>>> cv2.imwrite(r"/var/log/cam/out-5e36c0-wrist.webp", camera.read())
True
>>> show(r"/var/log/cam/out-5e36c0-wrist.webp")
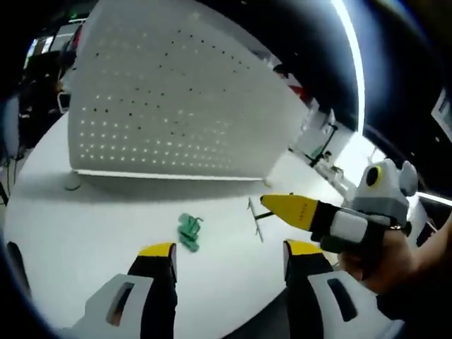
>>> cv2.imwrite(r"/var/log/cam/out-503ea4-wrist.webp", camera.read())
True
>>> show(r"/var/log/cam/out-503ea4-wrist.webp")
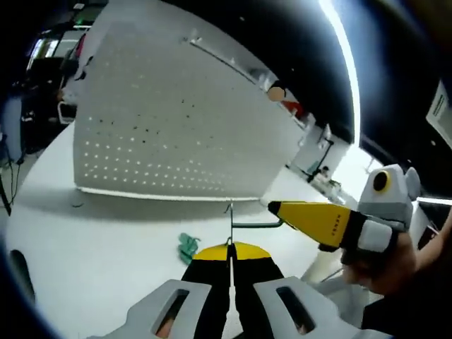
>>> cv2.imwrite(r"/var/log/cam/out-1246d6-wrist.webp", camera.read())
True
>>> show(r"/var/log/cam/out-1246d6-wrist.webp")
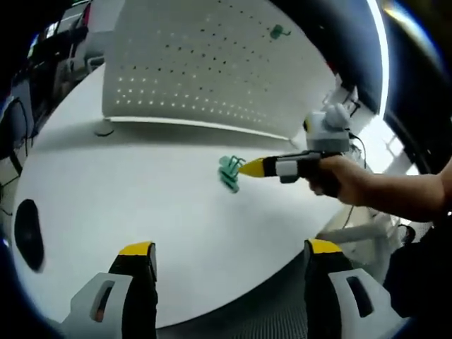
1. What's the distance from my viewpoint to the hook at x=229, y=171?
approximately 30.0 cm
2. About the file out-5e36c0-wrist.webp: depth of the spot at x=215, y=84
approximately 28.2 cm
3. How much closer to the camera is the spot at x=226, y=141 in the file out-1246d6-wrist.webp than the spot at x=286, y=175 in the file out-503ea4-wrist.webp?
113.8 cm
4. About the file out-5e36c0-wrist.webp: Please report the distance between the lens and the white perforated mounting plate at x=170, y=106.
approximately 26.4 cm
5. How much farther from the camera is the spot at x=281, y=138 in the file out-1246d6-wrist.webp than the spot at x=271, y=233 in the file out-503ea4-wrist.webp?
11.4 cm
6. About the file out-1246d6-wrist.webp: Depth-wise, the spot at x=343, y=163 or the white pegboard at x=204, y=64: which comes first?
the spot at x=343, y=163
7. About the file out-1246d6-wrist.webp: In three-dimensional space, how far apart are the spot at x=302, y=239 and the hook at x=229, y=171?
approximately 21.4 cm
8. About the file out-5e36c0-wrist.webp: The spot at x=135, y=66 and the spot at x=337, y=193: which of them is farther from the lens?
the spot at x=337, y=193
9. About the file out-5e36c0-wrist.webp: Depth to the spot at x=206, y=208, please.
approximately 35.8 cm
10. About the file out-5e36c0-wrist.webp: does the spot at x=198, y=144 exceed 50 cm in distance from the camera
no
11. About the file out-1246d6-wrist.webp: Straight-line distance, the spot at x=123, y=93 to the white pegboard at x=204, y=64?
approximately 18.0 cm
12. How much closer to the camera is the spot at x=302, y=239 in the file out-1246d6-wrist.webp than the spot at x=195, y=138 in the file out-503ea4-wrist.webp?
6.8 cm
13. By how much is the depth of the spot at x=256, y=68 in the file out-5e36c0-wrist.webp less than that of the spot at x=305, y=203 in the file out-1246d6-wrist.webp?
7.0 cm
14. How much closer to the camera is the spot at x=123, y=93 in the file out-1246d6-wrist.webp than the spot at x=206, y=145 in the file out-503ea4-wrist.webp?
14.8 cm
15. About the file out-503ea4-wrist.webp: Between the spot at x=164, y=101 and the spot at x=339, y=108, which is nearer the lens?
the spot at x=164, y=101
